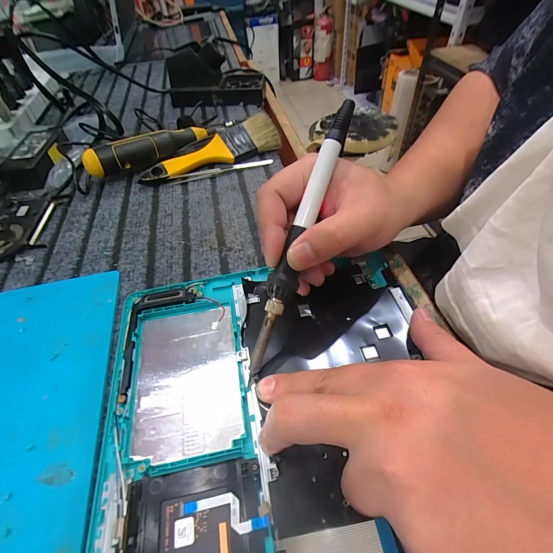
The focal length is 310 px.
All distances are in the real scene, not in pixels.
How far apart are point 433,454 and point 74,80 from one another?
934 mm

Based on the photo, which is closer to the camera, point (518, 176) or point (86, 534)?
point (86, 534)

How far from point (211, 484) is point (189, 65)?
594 millimetres

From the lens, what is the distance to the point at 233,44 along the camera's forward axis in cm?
77.6

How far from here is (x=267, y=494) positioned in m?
0.17

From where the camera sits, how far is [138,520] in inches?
6.72

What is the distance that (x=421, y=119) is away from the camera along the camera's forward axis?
4.580 feet

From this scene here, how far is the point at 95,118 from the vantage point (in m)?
0.49

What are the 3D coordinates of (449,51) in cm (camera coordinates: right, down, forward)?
(67.2, -87.2, 120.2)

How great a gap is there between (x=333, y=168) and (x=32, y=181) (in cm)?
39.4

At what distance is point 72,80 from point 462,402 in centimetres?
93.5

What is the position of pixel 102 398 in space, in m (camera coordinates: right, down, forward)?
(-0.123, 0.086, 0.218)

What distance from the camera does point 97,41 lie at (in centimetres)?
93.8

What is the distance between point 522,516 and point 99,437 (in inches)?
8.78

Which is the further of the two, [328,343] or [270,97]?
[270,97]

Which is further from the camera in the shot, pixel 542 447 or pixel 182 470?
pixel 182 470

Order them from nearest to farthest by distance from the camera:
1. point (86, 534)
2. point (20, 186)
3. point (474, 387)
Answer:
1. point (474, 387)
2. point (86, 534)
3. point (20, 186)

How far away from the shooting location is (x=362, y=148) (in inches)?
42.37

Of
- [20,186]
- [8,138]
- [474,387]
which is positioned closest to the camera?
[474,387]

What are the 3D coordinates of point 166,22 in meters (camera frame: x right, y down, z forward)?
(-0.349, -0.807, 0.983)

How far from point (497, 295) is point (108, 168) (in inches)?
16.67

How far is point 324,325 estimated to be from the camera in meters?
0.24

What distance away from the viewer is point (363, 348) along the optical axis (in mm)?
229
